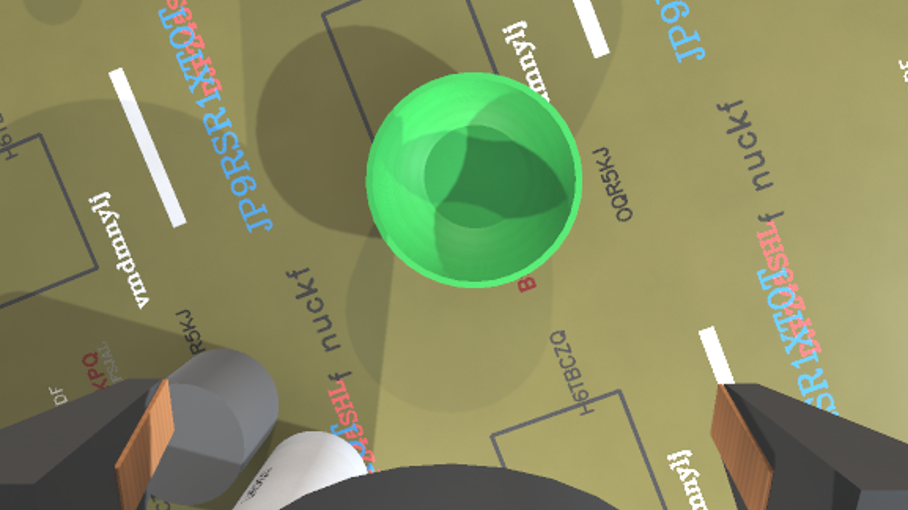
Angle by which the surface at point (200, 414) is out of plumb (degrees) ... 90
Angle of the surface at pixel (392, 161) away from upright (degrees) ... 30
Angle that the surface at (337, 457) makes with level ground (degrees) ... 90
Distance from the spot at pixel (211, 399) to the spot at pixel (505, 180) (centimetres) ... 16.9
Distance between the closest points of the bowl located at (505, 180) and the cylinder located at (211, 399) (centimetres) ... 9.8
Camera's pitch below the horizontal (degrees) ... 80
